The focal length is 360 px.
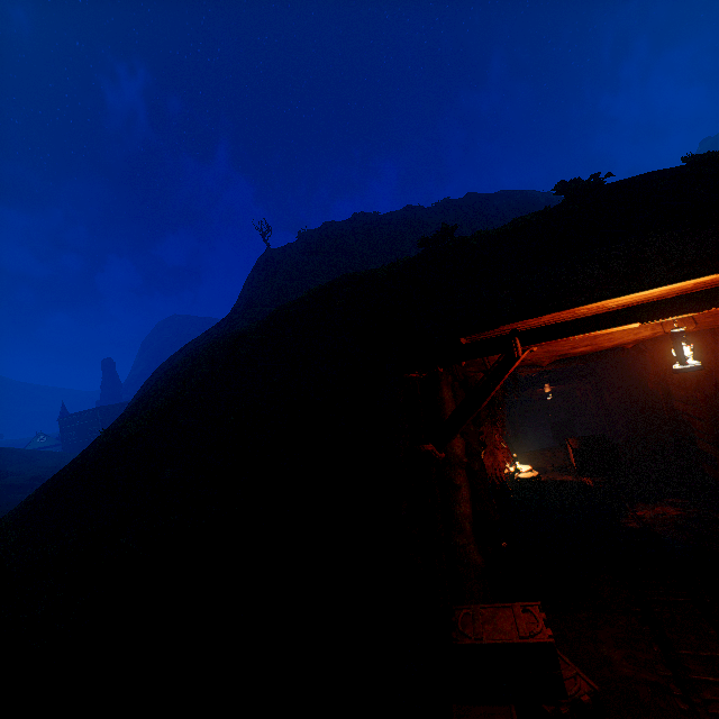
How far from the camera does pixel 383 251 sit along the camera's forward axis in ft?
109

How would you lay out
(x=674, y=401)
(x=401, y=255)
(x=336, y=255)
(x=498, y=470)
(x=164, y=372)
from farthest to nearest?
1. (x=336, y=255)
2. (x=401, y=255)
3. (x=164, y=372)
4. (x=674, y=401)
5. (x=498, y=470)

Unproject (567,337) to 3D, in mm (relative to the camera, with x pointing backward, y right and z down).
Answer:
(-3760, 2179, -229)

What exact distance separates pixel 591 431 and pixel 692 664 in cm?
2329

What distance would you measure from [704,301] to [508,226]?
24.1 feet

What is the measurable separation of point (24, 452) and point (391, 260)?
69641 mm

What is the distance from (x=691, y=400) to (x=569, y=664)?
780 centimetres

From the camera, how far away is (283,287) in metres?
33.7

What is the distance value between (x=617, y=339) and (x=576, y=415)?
25.0 metres

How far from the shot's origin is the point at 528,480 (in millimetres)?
9367

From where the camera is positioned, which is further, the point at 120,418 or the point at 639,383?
the point at 120,418

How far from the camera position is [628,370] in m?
13.5

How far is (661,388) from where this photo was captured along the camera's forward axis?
9164 millimetres

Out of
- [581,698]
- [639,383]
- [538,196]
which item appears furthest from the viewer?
[538,196]

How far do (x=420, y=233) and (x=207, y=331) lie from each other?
22643mm

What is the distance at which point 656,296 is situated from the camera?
15.2 feet

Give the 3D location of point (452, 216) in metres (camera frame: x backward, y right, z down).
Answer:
(-37.16, 9.58, -14.80)

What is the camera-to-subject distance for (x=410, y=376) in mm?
4453

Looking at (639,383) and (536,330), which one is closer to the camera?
(536,330)

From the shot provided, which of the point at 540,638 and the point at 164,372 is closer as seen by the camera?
the point at 540,638

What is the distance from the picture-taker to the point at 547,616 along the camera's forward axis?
18.6 ft

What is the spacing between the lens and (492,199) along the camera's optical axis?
130ft

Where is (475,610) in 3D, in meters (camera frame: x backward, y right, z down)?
(-4.46, 1.44, 3.11)
